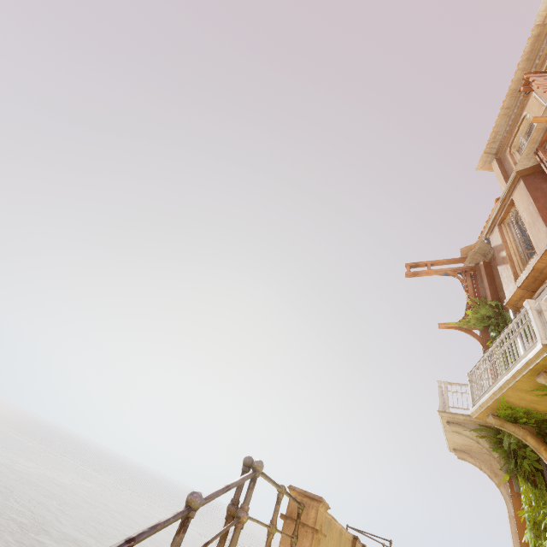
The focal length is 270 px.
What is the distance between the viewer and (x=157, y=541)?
1921 inches

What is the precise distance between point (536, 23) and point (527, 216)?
755 centimetres

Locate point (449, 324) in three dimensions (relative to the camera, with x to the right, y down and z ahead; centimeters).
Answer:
(751, 217, 1170)

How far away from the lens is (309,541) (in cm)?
371

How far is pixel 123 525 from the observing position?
48.8 metres

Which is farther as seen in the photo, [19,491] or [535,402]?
[19,491]

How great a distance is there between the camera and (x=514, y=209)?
10.4m

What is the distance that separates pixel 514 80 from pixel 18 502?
205ft

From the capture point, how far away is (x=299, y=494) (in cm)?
408

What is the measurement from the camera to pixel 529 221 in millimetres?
8758

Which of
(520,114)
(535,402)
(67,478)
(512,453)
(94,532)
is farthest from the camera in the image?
(67,478)

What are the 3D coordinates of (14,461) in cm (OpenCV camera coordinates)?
(-5575, 4032, 5878)

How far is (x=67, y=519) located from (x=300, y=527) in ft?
179

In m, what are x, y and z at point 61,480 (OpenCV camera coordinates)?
(-47.83, 46.87, 61.84)

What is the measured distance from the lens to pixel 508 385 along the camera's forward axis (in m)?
5.91

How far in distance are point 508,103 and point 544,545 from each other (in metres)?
15.2

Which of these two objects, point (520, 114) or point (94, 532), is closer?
point (520, 114)

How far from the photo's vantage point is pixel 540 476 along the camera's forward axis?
686 cm

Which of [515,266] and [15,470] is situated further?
[15,470]

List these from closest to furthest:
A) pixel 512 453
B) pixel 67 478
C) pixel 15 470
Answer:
1. pixel 512 453
2. pixel 15 470
3. pixel 67 478

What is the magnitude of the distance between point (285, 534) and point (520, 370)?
17.8 feet

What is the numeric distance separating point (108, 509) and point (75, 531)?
86.2ft

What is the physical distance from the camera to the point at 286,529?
3.86m
